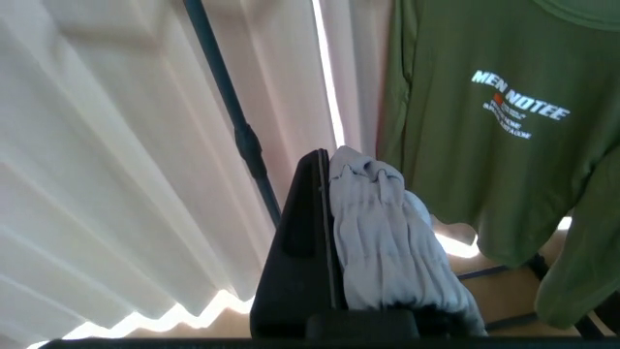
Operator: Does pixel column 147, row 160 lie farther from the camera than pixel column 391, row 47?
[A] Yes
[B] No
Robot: [A] Yes
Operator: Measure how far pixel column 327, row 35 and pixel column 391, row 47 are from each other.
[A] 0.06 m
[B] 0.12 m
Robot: [B] 0.12 m
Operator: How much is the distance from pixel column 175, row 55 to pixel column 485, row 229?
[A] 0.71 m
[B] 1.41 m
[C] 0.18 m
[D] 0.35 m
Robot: [A] 0.71 m
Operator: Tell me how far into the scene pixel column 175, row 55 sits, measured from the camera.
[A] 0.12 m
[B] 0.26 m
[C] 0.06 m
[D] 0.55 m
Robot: [D] 0.55 m
